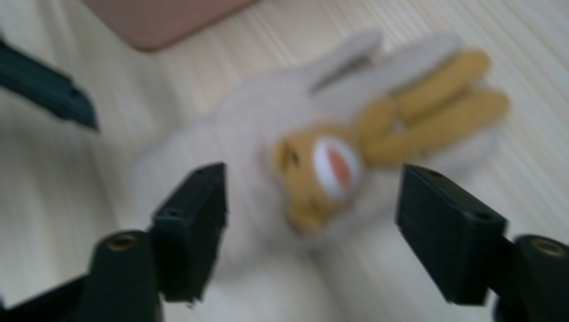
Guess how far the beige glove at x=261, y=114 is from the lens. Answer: 15.8 cm
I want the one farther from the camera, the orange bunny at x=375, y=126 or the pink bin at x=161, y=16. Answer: The pink bin
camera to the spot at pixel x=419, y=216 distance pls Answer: 8.8 cm
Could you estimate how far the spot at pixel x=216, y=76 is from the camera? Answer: 19.9 cm
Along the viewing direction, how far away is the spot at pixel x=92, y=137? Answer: 19.3 cm
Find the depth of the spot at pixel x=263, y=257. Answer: 16.1 cm
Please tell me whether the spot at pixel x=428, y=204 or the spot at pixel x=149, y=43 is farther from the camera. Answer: The spot at pixel x=149, y=43
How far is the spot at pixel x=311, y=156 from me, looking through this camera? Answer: 12.3 cm
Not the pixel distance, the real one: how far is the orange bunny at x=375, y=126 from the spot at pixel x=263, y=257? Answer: 9.3 cm
